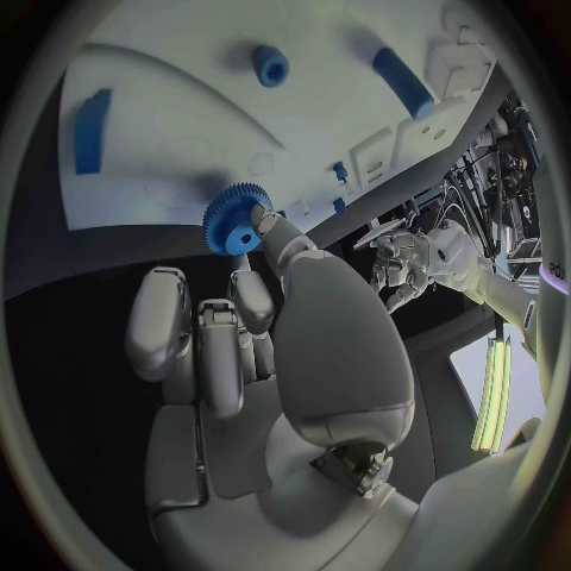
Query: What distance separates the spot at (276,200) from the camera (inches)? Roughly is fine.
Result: 7
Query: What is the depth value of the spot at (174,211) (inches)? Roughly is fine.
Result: 5
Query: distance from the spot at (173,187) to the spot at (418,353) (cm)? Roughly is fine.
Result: 298
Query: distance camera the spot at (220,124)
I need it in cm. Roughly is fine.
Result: 7
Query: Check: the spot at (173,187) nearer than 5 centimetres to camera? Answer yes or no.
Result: no
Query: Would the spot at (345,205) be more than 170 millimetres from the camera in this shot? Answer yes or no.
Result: yes
